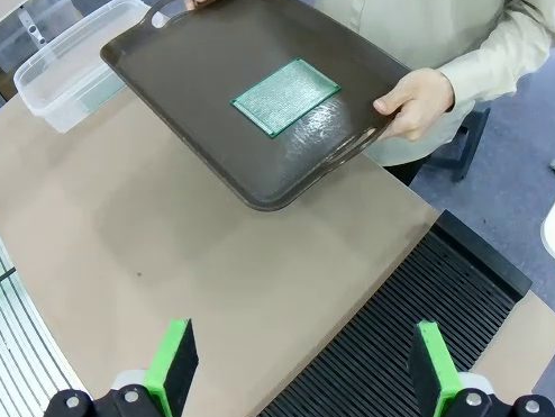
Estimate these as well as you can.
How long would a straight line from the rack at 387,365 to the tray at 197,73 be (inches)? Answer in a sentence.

The vector from the rack at 387,365 to the tray at 197,73 has a length of 19.2 in.

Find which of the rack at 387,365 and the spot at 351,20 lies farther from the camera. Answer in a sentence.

Given the rack at 387,365 and the spot at 351,20, the farther one from the lens is the spot at 351,20.

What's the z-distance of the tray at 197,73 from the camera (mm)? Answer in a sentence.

Relative to the camera, the tray at 197,73 sits at a depth of 552 mm.

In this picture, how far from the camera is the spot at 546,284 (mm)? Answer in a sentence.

Measured from the camera, the spot at 546,284 is 1410 mm away.

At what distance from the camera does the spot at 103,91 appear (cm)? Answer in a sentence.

The distance between the lens and the spot at 103,91 is 74.9 cm.

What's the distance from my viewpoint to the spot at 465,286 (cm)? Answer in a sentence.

The camera sees the spot at 465,286 at a depth of 54.8 cm.

